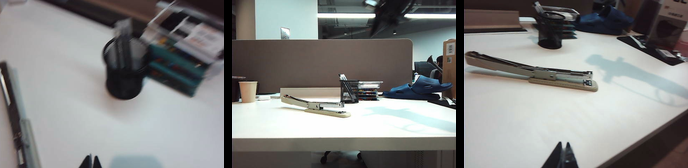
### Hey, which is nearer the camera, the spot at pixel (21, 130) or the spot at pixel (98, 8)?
The spot at pixel (21, 130).

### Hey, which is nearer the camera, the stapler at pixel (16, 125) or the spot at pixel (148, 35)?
The stapler at pixel (16, 125).

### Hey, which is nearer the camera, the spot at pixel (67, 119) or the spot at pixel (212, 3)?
The spot at pixel (67, 119).

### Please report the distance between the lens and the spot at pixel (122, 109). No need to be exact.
390mm.

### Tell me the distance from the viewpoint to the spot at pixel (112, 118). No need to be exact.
381mm.

